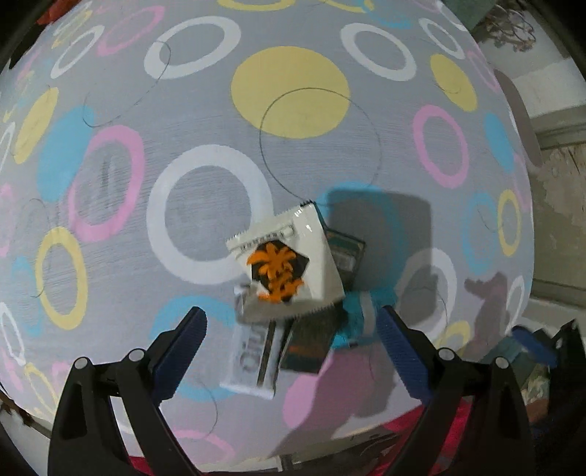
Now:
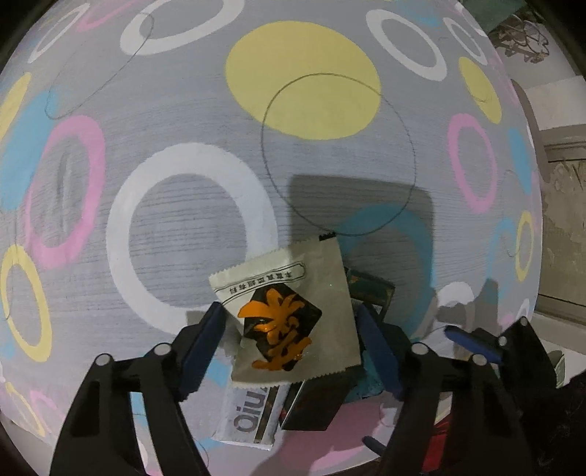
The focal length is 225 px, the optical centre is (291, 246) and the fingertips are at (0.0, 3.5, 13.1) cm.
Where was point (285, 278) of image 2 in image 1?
[279, 236]
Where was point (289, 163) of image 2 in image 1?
[279, 156]
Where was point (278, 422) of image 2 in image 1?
[277, 362]
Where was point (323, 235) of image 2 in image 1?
[303, 203]
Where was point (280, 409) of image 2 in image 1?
[279, 347]
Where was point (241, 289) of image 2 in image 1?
[248, 246]
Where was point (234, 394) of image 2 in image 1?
[240, 330]
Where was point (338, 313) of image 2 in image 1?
[322, 261]
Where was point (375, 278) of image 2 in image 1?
[348, 235]
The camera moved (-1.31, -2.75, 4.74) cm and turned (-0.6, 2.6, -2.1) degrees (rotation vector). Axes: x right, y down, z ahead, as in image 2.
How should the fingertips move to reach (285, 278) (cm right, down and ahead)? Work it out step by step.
Match in image 1: (279, 236)
Lens distortion: small
With the camera's turn undone = (279, 236) rotated by (0.6, -2.6, 2.1) degrees = (269, 233)
Disparity in y = 233 - 278 = -45 px
Pixels from centre = 233 - 246 = -13 px
Depth = (focal length × move down - pixels from centre × move ahead) / disparity = (225 × (-2.75) - (-13) × 4.74) / (-45) = (-618.75 - (-61.62)) / (-45) = -557.13 / (-45) = 12.4 cm
Right of the camera = (x - centre x) × depth / focal length = (285 - 291) × 12.4 / 225 = -0.3 cm
Down from the camera = (y - centre y) × depth / focal length = (278 - 246) × 12.4 / 225 = 1.8 cm
Offset = (right, down, depth) - fingertips = (-0.3, 1.8, 12.4) - (0.0, 3.5, 13.1) = (-0.3, -1.7, -0.7) cm
Between the fingers? no
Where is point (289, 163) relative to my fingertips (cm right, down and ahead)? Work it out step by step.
Match in image 1: (279, 156)
Lens distortion: small
With the camera's turn undone = (279, 156) rotated by (0.6, -2.6, 2.1) degrees = (272, 152)
Disparity in x = 272 - 289 = -17 px
Pixels from centre = 272 - 291 = -19 px
Depth = (focal length × move right - pixels from centre × move ahead) / disparity = (225 × (-1.31) - (-19) × 4.74) / (-17) = (-294.75 - (-90.06)) / (-17) = -204.69 / (-17) = 12.0 cm
Right of the camera ≈ -0.1 cm
Down from the camera ≈ -4.7 cm
Offset = (right, down, depth) - fingertips = (-0.1, -4.7, 12.0) - (0.0, 3.5, 13.1) = (-0.1, -8.2, -1.1) cm
Between the fingers? no
